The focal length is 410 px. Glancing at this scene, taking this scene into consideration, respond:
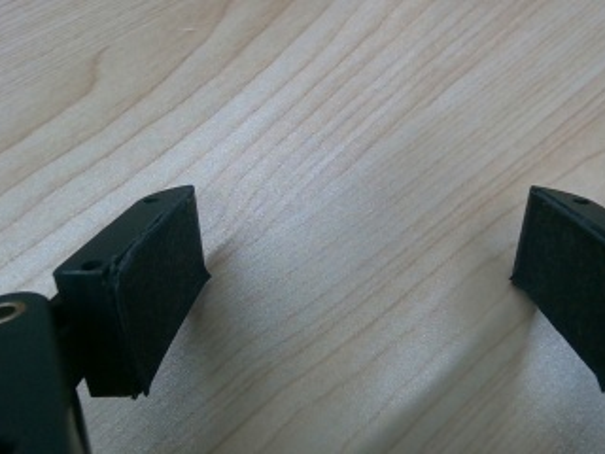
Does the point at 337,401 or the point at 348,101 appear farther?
the point at 348,101

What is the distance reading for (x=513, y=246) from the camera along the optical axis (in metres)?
0.11

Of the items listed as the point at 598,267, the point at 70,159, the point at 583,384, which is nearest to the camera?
the point at 598,267

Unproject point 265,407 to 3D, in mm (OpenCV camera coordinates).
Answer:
(-8, 41, 93)

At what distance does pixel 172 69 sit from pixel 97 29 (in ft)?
0.11

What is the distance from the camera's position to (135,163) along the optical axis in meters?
0.12

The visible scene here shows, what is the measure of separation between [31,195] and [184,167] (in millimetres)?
42

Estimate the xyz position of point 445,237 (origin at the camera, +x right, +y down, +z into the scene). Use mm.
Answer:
(39, 3, 108)

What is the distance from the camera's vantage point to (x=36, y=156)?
0.406 ft

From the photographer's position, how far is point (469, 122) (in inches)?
4.83

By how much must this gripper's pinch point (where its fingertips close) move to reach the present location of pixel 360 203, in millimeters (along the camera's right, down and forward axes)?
(-3, -13, 1)

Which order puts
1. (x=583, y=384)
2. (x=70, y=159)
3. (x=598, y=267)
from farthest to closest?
(x=70, y=159), (x=583, y=384), (x=598, y=267)

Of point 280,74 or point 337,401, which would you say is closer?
point 337,401

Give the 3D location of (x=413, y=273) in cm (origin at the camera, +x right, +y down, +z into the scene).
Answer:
(2.9, 1.2, 10.4)

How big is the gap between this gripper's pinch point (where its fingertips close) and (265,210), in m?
0.03

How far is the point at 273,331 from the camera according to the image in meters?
0.10

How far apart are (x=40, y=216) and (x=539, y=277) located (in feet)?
0.42

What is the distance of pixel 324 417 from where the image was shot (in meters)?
0.09

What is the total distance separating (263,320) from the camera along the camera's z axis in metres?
0.10

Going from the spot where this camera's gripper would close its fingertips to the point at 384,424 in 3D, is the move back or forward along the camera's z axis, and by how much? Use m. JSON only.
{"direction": "back", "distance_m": 0.021}

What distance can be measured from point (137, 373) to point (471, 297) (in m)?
0.08

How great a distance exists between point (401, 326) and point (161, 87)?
102mm

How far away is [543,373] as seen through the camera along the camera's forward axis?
0.09 metres

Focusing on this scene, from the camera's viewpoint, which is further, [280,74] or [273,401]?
[280,74]

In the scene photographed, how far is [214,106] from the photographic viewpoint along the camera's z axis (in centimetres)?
12.8

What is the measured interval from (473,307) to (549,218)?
0.097 ft

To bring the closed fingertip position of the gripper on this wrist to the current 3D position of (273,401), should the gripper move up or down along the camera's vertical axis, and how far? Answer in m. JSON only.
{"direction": "down", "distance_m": 0.033}
